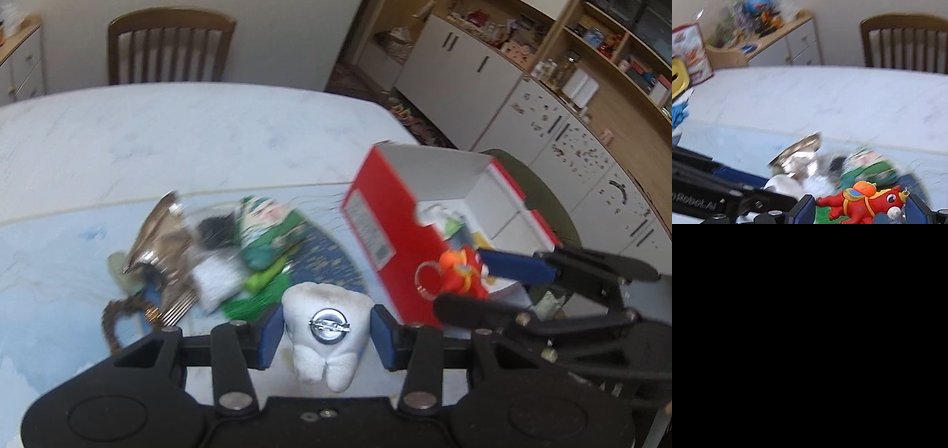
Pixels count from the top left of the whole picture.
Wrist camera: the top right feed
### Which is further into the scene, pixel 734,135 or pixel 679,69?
Pixel 679,69.

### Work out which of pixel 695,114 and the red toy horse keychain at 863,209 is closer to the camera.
The red toy horse keychain at 863,209.

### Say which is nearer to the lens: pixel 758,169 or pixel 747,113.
Pixel 758,169.

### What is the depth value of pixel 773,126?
561 mm.

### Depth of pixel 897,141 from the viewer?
433 mm.

